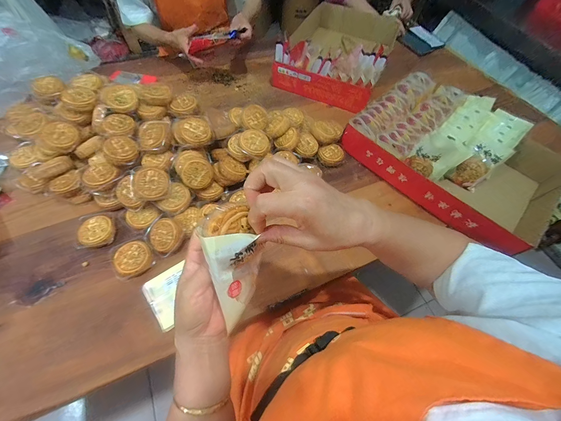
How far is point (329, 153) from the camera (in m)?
0.640
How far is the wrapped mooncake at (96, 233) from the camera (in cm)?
51.6
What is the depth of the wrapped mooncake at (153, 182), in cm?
49.8
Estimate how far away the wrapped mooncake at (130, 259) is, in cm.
49.4
